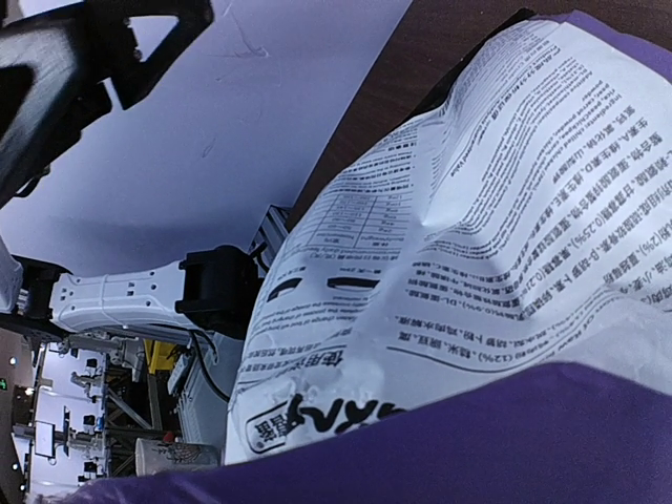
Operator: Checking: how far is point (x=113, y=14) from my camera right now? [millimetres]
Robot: 122
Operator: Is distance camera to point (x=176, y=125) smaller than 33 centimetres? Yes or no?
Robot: No
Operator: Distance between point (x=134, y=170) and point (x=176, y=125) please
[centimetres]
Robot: 10.0
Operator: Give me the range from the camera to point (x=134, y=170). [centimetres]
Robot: 47.6
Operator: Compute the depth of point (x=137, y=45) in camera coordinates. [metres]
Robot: 0.143
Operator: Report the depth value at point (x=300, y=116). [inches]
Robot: 19.9
